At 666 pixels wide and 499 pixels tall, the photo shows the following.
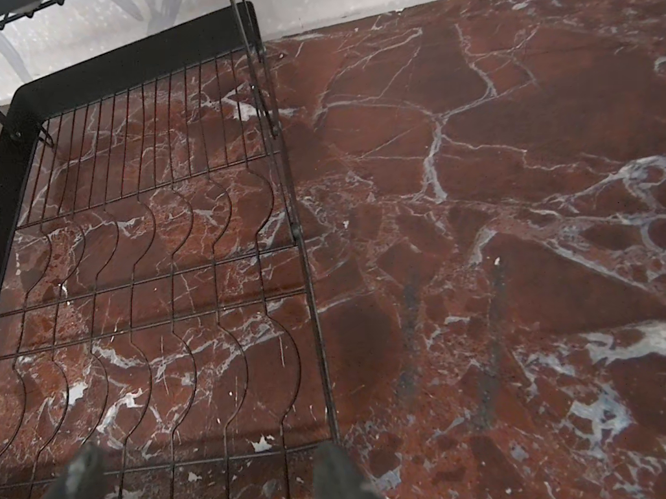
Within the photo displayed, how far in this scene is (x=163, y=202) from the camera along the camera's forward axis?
0.397 m

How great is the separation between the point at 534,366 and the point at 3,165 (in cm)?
48.1

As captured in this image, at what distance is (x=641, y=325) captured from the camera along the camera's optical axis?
0.321m

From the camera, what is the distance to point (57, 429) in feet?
1.000

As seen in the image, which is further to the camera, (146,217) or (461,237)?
(146,217)

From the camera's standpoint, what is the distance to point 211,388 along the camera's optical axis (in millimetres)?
315

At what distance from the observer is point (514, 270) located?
0.341 metres

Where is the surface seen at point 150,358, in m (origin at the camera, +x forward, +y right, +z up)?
(0.328, -0.145, -0.082)

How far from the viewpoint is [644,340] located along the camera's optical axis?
31.7 centimetres

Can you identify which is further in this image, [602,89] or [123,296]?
[602,89]

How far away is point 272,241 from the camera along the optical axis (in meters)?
0.366

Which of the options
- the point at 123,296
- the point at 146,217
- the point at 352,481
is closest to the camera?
the point at 352,481

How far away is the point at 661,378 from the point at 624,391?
2.0cm

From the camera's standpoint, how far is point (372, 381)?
1.024 ft

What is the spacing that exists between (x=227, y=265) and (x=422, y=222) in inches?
6.06

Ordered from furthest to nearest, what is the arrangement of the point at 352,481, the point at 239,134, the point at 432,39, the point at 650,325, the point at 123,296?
1. the point at 432,39
2. the point at 239,134
3. the point at 123,296
4. the point at 650,325
5. the point at 352,481

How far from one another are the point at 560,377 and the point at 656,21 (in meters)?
0.295

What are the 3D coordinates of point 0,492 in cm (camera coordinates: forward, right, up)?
(28.7, -24.9, -17.5)

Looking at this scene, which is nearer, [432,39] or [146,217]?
[146,217]

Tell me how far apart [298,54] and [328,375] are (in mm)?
317

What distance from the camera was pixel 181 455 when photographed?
29.5 centimetres

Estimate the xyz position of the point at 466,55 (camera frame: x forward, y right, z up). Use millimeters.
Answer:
(437, 113, 166)

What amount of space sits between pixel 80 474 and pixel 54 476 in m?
0.291
